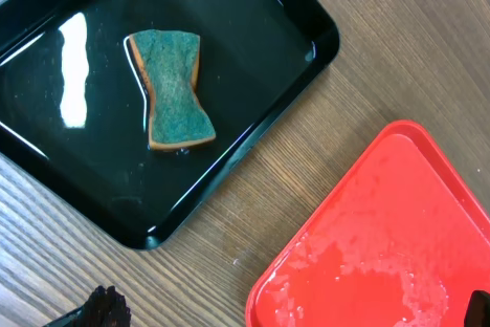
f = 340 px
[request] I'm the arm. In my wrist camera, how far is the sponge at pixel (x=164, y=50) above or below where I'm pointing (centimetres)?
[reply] 5.3 cm up
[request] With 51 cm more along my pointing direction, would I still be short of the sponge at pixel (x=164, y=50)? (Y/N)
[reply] N
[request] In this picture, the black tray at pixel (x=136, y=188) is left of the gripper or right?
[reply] left
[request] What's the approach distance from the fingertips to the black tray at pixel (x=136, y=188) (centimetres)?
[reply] 19.1 cm
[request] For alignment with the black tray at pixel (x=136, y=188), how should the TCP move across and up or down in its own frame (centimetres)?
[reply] 13.8 cm left, 5.5 cm down
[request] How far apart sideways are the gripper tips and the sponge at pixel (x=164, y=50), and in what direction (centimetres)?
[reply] 10.4 cm left
